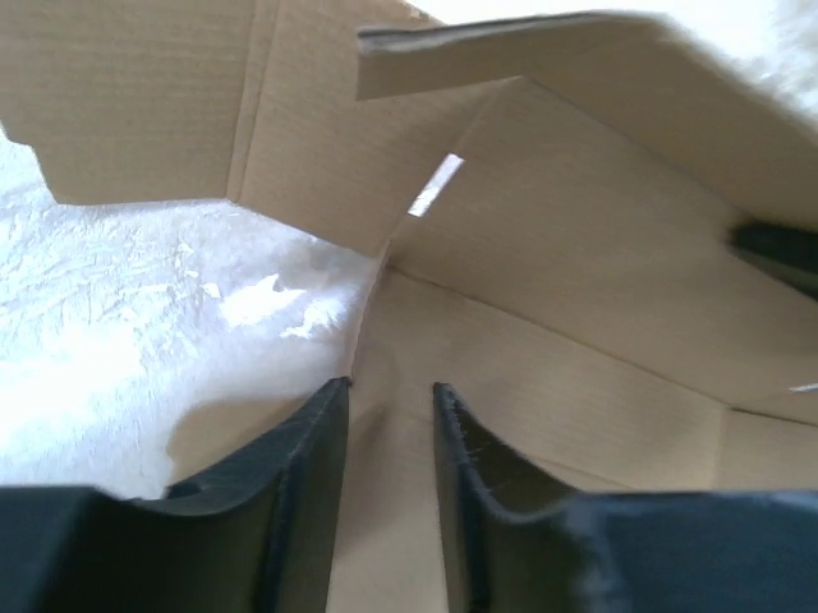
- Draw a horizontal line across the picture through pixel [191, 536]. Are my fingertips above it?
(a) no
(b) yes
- (b) yes
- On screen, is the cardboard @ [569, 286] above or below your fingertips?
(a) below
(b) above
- (b) above
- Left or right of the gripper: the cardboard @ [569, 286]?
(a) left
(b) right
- (b) right
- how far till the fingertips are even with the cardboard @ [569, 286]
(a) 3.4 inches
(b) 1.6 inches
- (b) 1.6 inches
